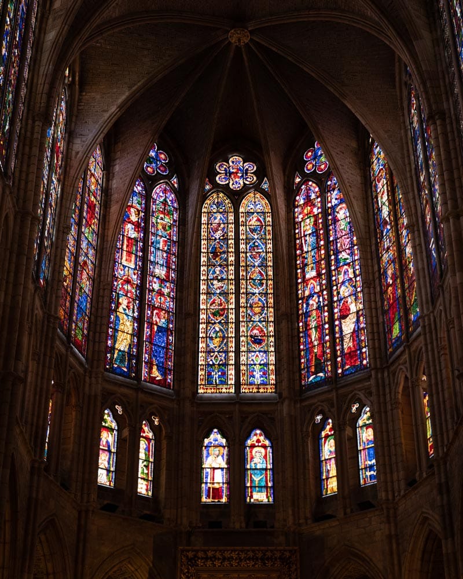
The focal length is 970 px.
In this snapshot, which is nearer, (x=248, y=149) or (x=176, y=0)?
(x=176, y=0)

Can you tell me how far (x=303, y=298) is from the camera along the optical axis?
985 inches

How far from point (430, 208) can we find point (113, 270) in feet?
27.0

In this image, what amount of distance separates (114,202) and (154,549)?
8.79 m

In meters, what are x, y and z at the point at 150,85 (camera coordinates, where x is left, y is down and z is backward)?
(2.04, -5.11, -24.19)

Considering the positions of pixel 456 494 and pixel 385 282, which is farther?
pixel 385 282

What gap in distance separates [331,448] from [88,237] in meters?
7.78

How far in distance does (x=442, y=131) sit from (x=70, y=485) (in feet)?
35.1

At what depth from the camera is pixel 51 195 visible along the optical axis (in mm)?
20984

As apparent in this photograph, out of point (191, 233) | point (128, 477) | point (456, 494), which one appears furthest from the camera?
point (191, 233)

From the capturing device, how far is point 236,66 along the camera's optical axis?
2569cm

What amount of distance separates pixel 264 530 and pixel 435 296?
669cm

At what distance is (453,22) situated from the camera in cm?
1900

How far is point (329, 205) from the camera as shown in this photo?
1019 inches

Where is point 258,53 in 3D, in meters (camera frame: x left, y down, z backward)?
(-0.71, -6.12, -25.05)

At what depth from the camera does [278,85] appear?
85.1ft

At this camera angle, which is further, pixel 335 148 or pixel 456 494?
pixel 335 148

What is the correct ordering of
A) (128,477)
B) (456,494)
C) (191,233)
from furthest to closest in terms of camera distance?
(191,233), (128,477), (456,494)

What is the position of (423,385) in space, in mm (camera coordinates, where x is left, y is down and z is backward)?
(-4136, 2059, -20750)

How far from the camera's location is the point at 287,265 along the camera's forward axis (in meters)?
25.5

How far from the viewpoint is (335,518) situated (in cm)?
2144

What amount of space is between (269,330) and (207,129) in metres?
5.85

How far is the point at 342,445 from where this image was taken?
22.4 meters
